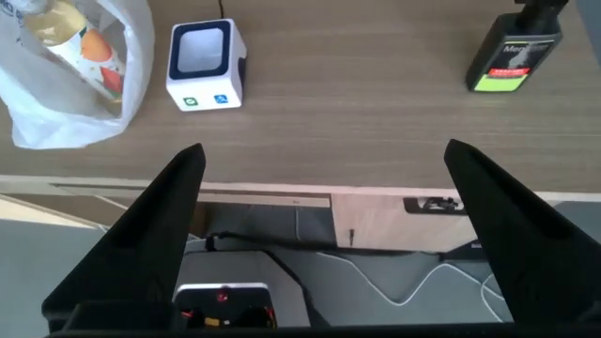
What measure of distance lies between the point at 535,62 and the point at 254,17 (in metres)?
0.419

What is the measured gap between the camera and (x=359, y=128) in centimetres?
41.8

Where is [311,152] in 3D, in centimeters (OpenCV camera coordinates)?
(1.6, -2.1, 41.2)

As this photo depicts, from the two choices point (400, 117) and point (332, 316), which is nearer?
point (400, 117)

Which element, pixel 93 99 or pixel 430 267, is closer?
pixel 93 99

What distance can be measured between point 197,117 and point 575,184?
0.496 m

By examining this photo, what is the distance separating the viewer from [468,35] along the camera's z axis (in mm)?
458

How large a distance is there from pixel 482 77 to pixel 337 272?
805 millimetres

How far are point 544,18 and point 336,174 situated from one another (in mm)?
271

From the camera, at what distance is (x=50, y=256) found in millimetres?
1185

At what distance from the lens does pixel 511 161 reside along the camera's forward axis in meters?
0.377

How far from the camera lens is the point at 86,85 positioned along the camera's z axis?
1.475 ft

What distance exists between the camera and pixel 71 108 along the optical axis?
0.397 meters

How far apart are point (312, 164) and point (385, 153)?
96 mm

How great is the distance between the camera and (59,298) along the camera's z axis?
65mm

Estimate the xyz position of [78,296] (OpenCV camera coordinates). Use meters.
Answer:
(-0.048, 0.028, 0.066)

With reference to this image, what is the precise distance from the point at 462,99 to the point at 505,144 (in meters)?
0.081

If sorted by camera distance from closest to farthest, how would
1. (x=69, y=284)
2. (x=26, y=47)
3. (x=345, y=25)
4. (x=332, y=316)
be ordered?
1. (x=69, y=284)
2. (x=26, y=47)
3. (x=345, y=25)
4. (x=332, y=316)

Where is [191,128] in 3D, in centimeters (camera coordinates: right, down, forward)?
(-15.9, -5.9, 45.1)

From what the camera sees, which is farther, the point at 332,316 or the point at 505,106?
the point at 332,316

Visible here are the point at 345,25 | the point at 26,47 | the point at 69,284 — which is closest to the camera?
the point at 69,284

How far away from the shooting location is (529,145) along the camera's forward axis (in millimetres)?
382

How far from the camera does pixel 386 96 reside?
433 millimetres
